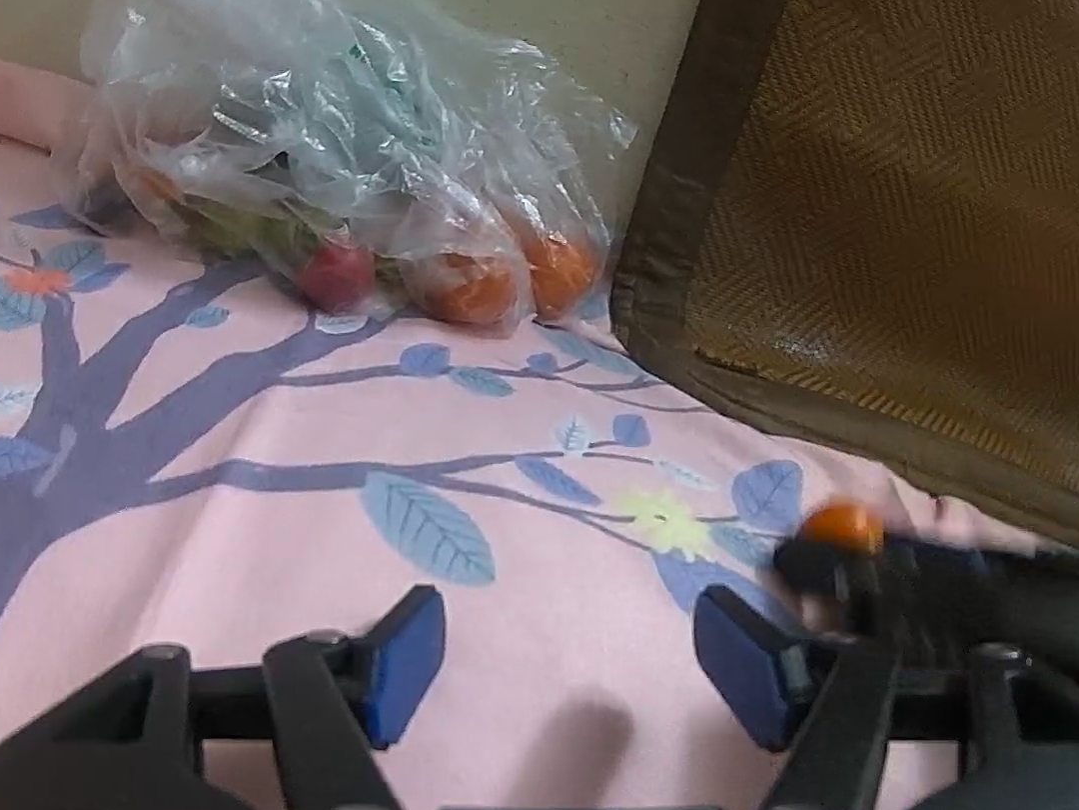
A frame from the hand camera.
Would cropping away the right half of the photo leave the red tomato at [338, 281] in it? yes
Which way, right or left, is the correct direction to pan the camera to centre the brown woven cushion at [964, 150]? right
